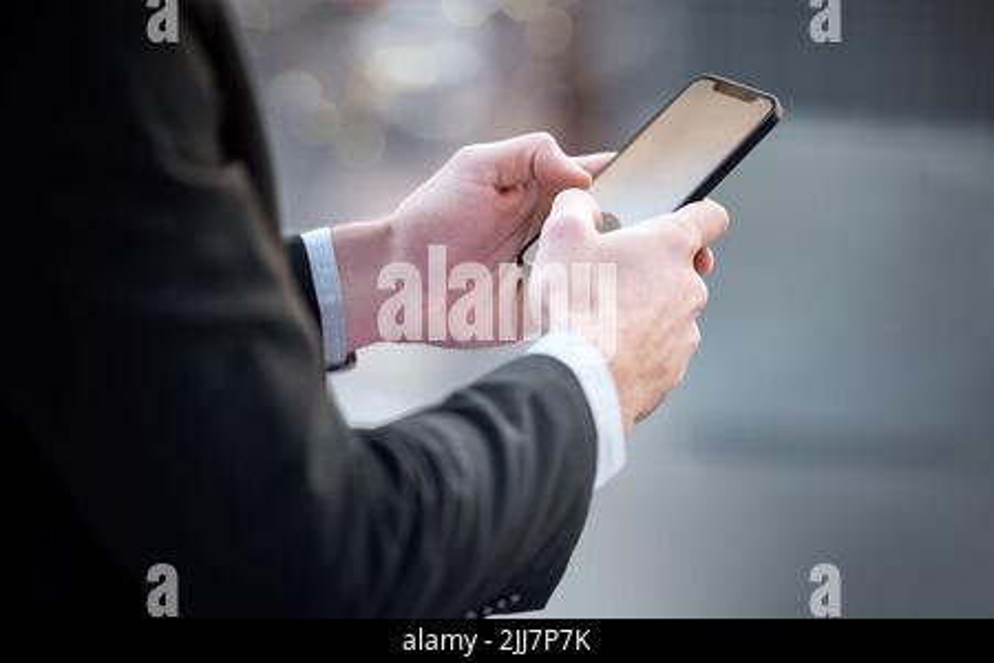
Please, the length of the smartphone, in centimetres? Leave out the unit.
14.7
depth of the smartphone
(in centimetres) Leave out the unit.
101.8
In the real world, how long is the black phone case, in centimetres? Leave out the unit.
14.6
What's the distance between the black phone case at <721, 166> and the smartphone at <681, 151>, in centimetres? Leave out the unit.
4.0
